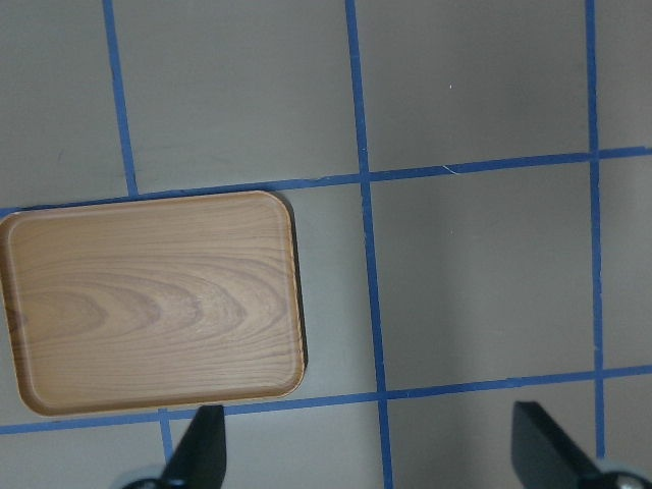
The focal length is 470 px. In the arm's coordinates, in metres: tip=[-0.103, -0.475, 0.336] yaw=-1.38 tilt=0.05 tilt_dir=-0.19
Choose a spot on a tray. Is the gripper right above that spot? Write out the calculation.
Tray: pixel (148, 303)
Where the gripper would land: (337, 277)
Gap right in the image ≈ -0.205 m
Gap up in the image ≈ -0.022 m
Image right, in the arm's axes = (cos(yaw), sin(yaw)) = (cos(-1.38), sin(-1.38)) = (0.190, -0.982)
Image up, in the arm's axes = (-sin(yaw), cos(yaw)) = (0.982, 0.190)
Move = gap right × image right + gap up × image up = -0.205 × (0.190, -0.982) + (-0.022) × (0.982, 0.190) = (-0.061, 0.197) m
New position = tip + move = (-0.103, -0.475) + (-0.061, 0.197) = (-0.164, -0.278) m
Length of the move = √((-0.061)² + 0.197²) = 0.206 m
Lined up (within 0.02 m)? 0.206 ≥ 0.02, so no
